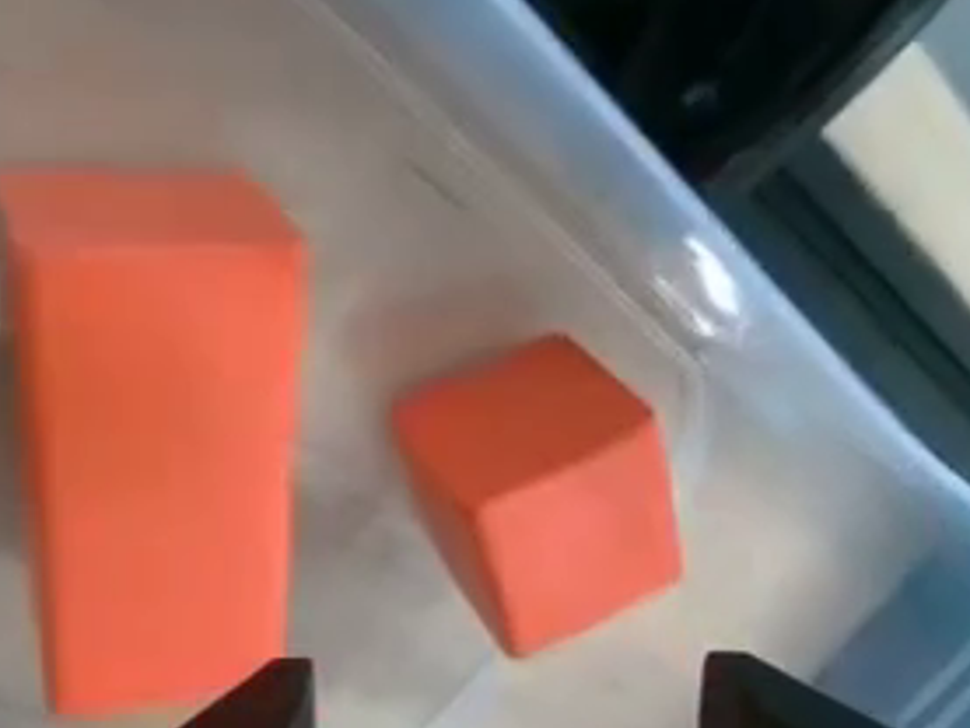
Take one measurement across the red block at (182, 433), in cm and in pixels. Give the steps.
Actual size: about 2.9 cm
Edges: (22, 447), (294, 425)
Size in the image = sqrt((294 - 22)^2 + (447 - 425)^2) = 273 px
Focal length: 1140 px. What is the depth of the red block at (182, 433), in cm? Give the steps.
Distance from the camera = focal length * actual size / size in the image = 1140 * 2.9 / 273 = 12.1 cm
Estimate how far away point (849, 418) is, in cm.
21.1
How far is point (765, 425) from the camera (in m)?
0.205
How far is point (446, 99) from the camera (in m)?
0.151
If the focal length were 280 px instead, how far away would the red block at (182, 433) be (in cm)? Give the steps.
Distance from the camera = focal length * actual size / size in the image = 280 * 2.9 / 273 = 3.0 cm
